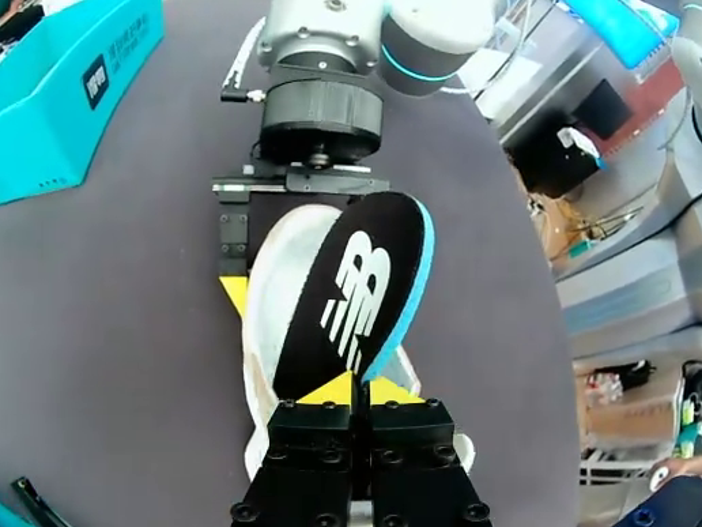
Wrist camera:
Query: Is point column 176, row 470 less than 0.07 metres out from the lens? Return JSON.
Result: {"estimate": false}
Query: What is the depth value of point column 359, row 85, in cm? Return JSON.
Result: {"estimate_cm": 12.4}
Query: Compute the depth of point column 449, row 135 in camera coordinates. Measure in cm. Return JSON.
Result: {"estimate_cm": 41.8}
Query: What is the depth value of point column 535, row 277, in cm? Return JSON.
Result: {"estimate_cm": 36.5}
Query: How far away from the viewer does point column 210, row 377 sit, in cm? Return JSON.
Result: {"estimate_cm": 20.3}
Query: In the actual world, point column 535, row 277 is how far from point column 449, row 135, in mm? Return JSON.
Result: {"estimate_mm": 262}
